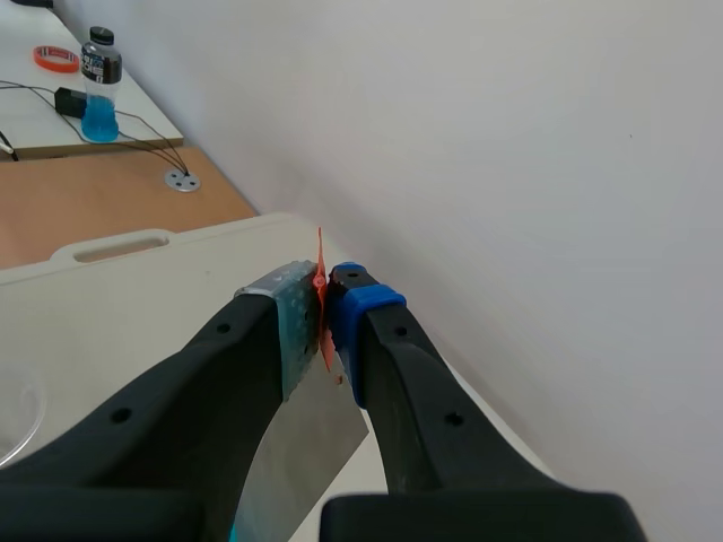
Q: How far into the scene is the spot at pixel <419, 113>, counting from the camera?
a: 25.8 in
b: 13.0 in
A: a
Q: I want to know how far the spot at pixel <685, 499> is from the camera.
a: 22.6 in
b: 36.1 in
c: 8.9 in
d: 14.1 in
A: a
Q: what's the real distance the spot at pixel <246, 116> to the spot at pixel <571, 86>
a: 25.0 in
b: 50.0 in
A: a
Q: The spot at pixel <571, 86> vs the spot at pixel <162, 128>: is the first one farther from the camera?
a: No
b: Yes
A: a
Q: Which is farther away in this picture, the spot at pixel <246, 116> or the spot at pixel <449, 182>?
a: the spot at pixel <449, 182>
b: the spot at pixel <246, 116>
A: b
